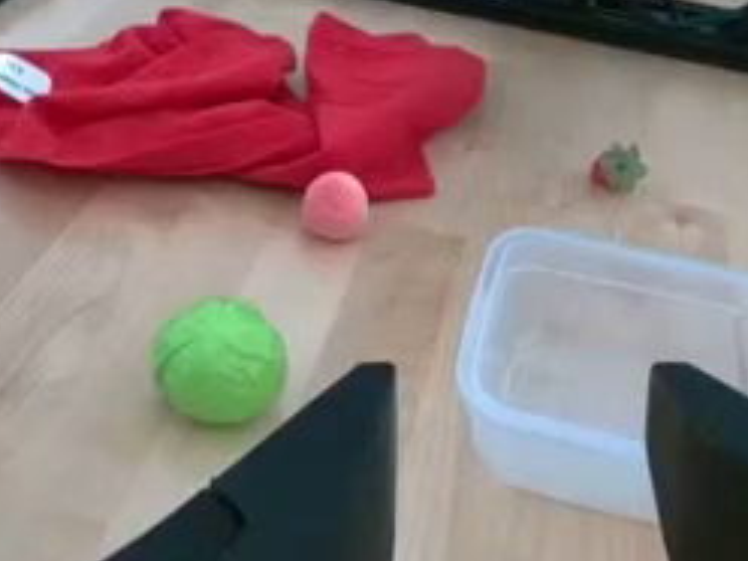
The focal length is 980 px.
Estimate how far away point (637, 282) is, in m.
0.452
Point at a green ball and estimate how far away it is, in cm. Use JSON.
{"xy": [215, 345], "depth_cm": 37.2}
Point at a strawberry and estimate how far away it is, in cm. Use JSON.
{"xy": [619, 170], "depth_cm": 56.6}
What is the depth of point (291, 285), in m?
0.461
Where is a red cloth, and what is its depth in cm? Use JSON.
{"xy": [170, 104], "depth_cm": 53.3}
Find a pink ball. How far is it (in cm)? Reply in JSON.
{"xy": [336, 194], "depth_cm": 48.6}
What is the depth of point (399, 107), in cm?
55.2
